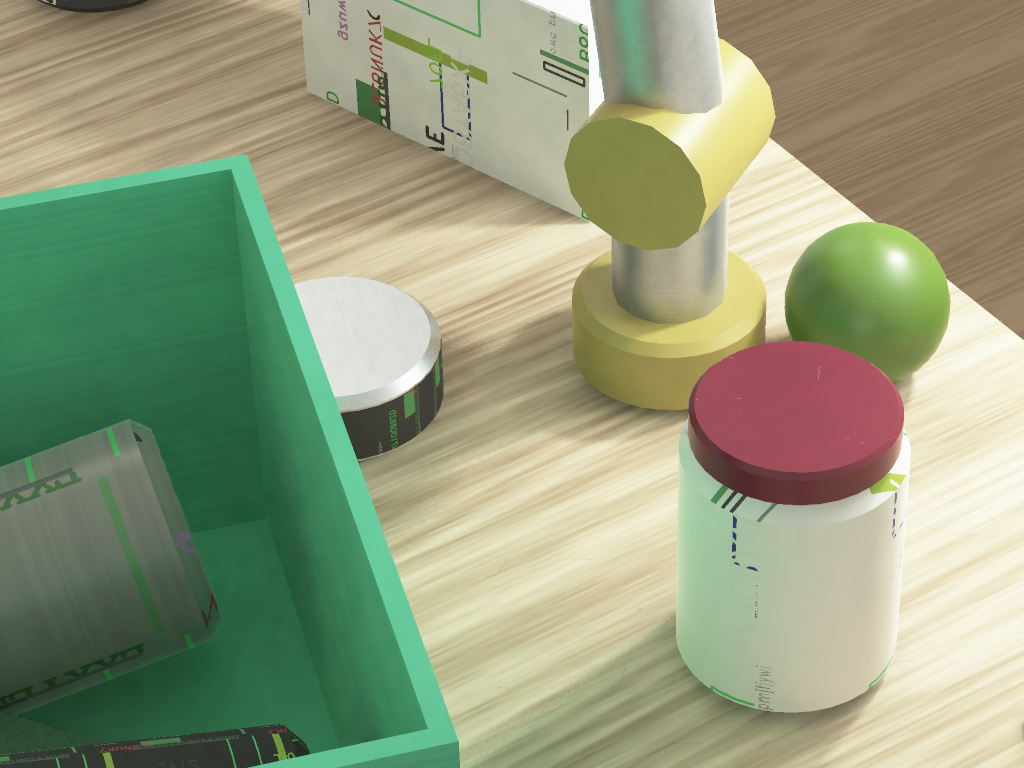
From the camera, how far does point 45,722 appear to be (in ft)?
3.653

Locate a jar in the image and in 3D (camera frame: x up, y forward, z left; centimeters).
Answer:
(791, 526), at (-4.9, 104.7, -9.5)

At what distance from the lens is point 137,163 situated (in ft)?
4.547

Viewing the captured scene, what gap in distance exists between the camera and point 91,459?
1.063 meters

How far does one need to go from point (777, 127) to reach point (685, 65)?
1.869 metres

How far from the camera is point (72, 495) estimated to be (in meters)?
1.053

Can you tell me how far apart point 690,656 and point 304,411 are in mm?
191

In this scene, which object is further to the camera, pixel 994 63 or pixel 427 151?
pixel 994 63

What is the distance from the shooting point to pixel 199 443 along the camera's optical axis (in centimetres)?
116.3

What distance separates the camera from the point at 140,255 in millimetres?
1101

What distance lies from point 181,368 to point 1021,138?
1964mm

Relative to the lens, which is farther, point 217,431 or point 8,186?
point 8,186

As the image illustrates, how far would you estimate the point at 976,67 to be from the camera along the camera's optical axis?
3.084m

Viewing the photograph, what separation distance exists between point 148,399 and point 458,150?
0.920 feet

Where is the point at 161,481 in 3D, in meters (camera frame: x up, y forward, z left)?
(-0.034, 1.056, 0.121)

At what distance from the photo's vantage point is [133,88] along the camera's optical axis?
1432 mm

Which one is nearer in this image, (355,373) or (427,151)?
(355,373)

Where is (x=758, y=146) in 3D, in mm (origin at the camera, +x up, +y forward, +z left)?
(93, 1209, -97)
